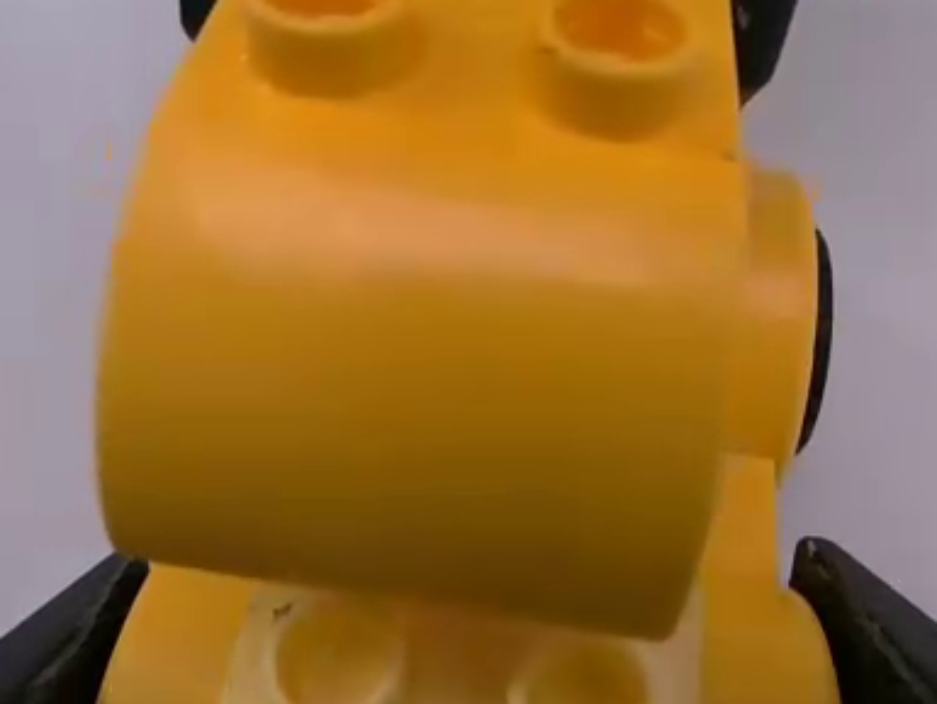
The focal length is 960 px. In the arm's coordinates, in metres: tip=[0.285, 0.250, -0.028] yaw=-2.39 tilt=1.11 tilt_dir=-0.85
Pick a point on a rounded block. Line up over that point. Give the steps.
Rounded block: at (417, 339)
Spot straight below the gripper: (472, 600)
Offset right in the image ~ -0.005 m
Offset up in the image ~ -0.004 m
Image right, in the arm's axes = (cos(yaw), sin(yaw)) = (cos(-2.39), sin(-2.39)) = (-0.731, -0.683)
Image up, in the arm's axes = (-sin(yaw), cos(yaw)) = (0.683, -0.731)
Move = offset right * image right + offset up * image up = -0.005 * (-0.731, -0.683) + (-0.004) * (0.683, -0.731) = (0.001, 0.006) m
Goal = tip + move = (0.285, 0.250) + (0.001, 0.006) = (0.286, 0.256) m
Distance to move = sqrt(0.001**2 + 0.006**2) = 0.006 m
Lined up already (within 0.02 m)? 0.006 < 0.02, so yes
